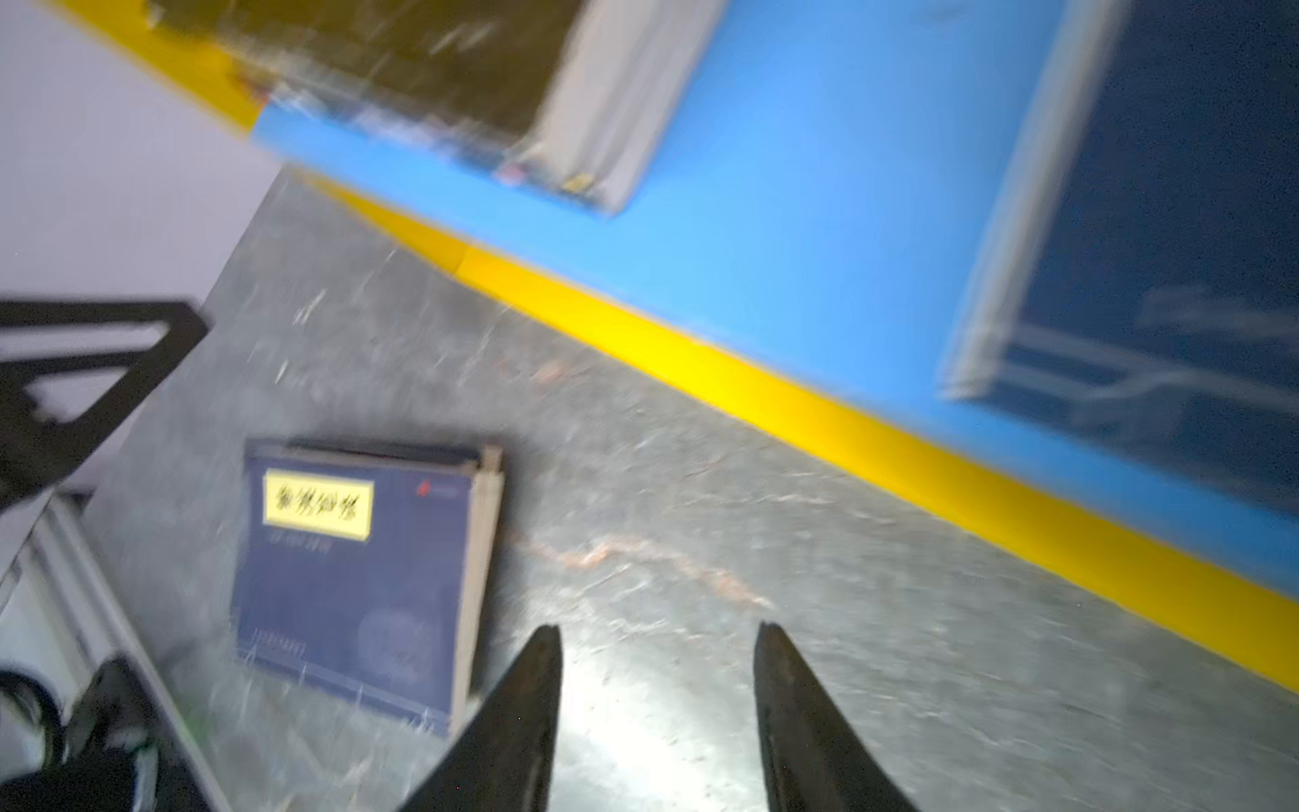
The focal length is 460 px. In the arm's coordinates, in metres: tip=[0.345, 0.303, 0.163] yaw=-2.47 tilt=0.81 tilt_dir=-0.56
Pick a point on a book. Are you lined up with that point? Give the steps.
Book: pixel (372, 520)
Where the gripper would land, going straight down: (752, 582)
Gap right in the image ≈ -0.219 m
Gap up in the image ≈ 0.031 m
Image right, in the arm's axes = (cos(yaw), sin(yaw)) = (cos(-2.47), sin(-2.47)) = (-0.783, -0.622)
Image up, in the arm's axes = (-sin(yaw), cos(yaw)) = (0.622, -0.783)
Move = gap right × image right + gap up × image up = -0.219 × (-0.783, -0.622) + 0.031 × (0.622, -0.783) = (0.191, 0.112) m
Goal = tip + move = (0.345, 0.303) + (0.191, 0.112) = (0.536, 0.415) m
Distance to move = √(0.191² + 0.112²) = 0.221 m
Lined up (within 0.02 m)? 0.221 ≥ 0.02, so no
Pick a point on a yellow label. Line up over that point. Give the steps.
Yellow label: pixel (308, 503)
Where the gripper would land, going straight down: (752, 582)
Gap right in the image ≈ -0.273 m
Gap up in the image ≈ 0.042 m
Image right, in the arm's axes = (cos(yaw), sin(yaw)) = (cos(-2.47), sin(-2.47)) = (-0.783, -0.622)
Image up, in the arm's axes = (-sin(yaw), cos(yaw)) = (0.622, -0.783)
Move = gap right × image right + gap up × image up = -0.273 × (-0.783, -0.622) + 0.042 × (0.622, -0.783) = (0.240, 0.137) m
Goal = tip + move = (0.345, 0.303) + (0.240, 0.137) = (0.585, 0.440) m
Distance to move = √(0.240² + 0.137²) = 0.276 m
Lined up already (within 0.02 m)? 0.276 ≥ 0.02, so no
